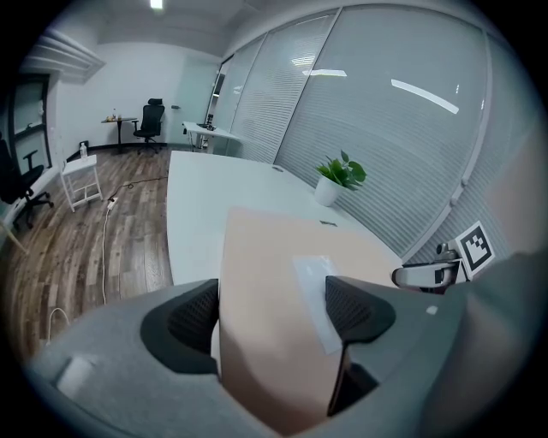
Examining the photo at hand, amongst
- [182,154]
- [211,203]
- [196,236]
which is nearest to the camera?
[196,236]

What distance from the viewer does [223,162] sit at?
48.6 centimetres

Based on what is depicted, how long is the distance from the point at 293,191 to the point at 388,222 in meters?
0.506

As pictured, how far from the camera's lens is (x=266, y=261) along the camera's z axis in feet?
0.329

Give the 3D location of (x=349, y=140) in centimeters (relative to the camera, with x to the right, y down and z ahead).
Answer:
(42.2, -42.2, 59.1)

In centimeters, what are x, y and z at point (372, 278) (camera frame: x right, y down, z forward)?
(11.5, 7.1, 11.9)

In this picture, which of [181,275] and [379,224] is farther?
[379,224]

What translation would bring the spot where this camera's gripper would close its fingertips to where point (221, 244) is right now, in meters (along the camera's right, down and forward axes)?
(-0.083, -0.014, 0.069)

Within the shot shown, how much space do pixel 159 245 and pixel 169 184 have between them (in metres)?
0.945

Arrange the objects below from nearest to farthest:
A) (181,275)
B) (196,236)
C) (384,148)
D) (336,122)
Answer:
(181,275), (196,236), (384,148), (336,122)

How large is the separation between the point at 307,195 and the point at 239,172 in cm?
27.6

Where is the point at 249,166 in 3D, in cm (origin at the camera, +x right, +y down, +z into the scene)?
(-10.4, -22.7, 55.0)

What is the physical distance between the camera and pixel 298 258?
0.110 metres

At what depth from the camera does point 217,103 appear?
6.428 ft

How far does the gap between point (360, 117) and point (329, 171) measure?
47.1 cm

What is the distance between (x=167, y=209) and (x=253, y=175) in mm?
334

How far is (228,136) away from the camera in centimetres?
127.8

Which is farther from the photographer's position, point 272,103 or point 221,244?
point 272,103

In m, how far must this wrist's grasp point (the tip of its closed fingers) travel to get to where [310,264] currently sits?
0.028

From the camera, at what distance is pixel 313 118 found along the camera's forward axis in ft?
2.348

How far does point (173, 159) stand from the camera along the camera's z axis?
355 millimetres

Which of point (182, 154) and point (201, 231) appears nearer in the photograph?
point (201, 231)

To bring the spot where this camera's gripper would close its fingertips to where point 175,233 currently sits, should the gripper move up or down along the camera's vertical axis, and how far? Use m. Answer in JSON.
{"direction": "up", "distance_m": 0.029}

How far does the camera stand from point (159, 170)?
1.641 m

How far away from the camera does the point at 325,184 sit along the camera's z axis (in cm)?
42.8

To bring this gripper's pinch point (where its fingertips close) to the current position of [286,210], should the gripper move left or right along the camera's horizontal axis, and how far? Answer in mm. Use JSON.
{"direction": "right", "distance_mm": 27}

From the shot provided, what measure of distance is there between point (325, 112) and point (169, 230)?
0.963 m
